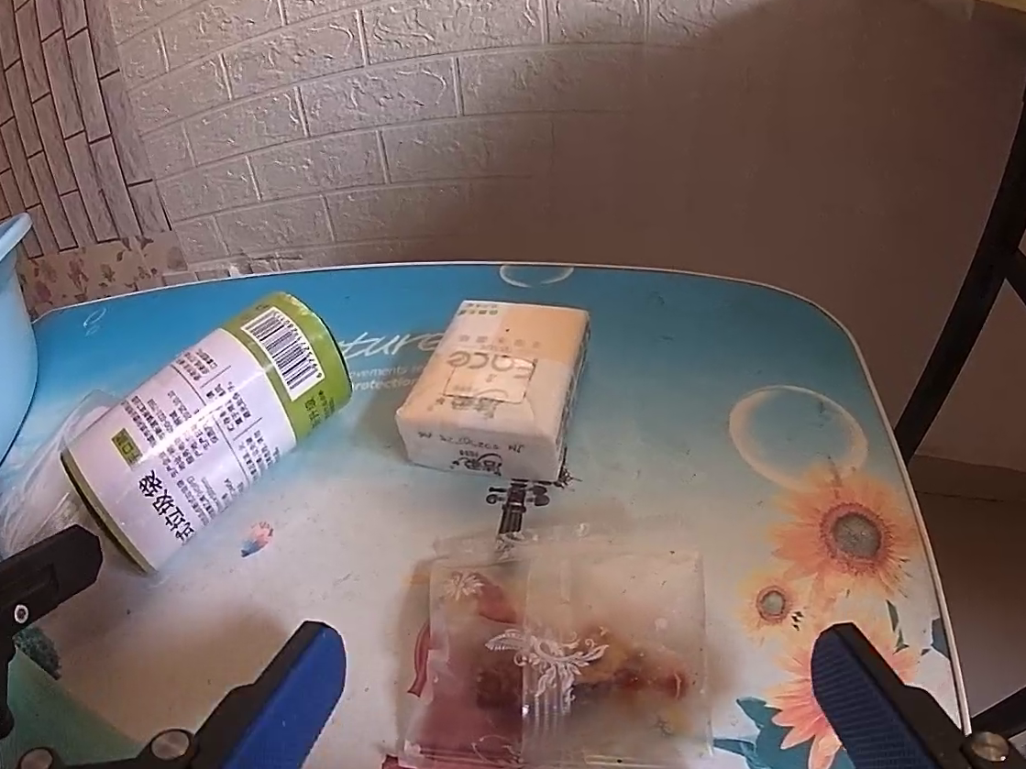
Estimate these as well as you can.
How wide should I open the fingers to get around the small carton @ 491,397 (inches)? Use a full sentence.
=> The physical width of the small carton @ 491,397 comes out to 1.9 in.
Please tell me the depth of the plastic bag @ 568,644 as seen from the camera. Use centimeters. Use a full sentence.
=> Along the camera's viewing axis, the plastic bag @ 568,644 is 11.8 cm out.
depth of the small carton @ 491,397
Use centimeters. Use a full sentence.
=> From where the picture was taken, the small carton @ 491,397 is about 16.0 cm away.
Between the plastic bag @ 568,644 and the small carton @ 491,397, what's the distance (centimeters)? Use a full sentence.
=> The actual distance between the plastic bag @ 568,644 and the small carton @ 491,397 is close to 7.5 cm.
